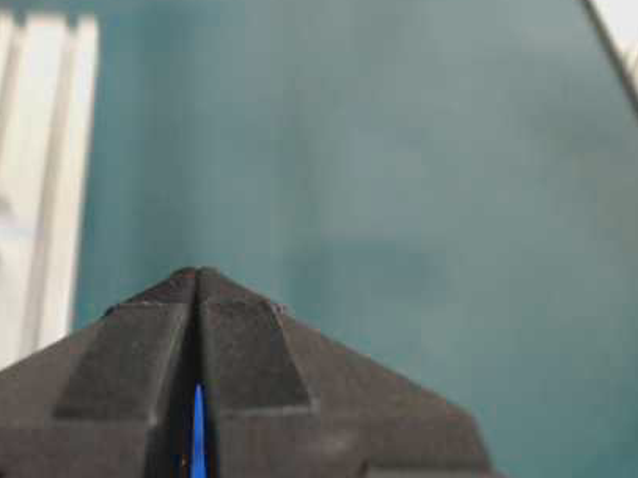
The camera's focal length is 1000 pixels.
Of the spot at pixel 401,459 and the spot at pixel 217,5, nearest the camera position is the spot at pixel 401,459.
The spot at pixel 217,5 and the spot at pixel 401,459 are 54.1 centimeters apart.
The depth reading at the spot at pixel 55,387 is 10.5 centimeters.
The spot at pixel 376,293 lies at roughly 45.8 centimeters from the camera.
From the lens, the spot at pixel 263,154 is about 51.3 centimeters away.
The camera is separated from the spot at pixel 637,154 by 55.9 centimeters.
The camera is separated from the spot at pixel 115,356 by 11.6 centimeters.
